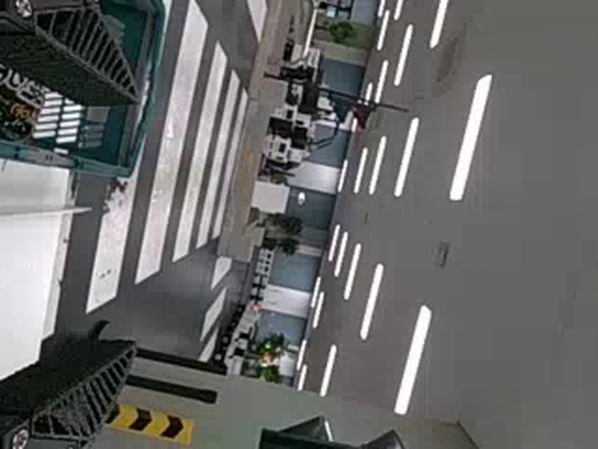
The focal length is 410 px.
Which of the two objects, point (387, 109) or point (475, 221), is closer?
point (475, 221)

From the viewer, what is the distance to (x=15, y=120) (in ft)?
1.344

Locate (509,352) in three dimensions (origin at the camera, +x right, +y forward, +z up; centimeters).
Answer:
(139.0, 270.4, -85.0)

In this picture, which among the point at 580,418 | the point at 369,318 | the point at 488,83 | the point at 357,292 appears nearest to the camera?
the point at 580,418

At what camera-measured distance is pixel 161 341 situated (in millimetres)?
4300

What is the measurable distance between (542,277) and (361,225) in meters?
6.596

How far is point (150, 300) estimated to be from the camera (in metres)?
3.616

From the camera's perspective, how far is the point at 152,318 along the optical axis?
382.3 centimetres

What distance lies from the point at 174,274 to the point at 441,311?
2738 mm

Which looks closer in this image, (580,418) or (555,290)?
(580,418)

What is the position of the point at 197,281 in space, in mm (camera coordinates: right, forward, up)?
(-1387, 5479, -775)

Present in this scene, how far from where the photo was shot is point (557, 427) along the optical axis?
2.133 m

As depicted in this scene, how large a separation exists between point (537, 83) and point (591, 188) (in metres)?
1.240

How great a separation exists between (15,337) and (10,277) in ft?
0.332

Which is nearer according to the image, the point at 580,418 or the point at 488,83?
the point at 580,418

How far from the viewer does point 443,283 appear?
4031 millimetres

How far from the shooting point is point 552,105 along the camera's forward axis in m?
2.893

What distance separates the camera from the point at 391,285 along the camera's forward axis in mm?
5821

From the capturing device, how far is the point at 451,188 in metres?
4.435

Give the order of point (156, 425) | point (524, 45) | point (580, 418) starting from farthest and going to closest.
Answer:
point (524, 45) > point (156, 425) > point (580, 418)

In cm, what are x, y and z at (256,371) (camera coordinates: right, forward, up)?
(-108.8, 1037.4, -376.7)

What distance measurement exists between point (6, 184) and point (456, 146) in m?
4.663

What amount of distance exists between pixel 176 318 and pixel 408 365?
2688mm
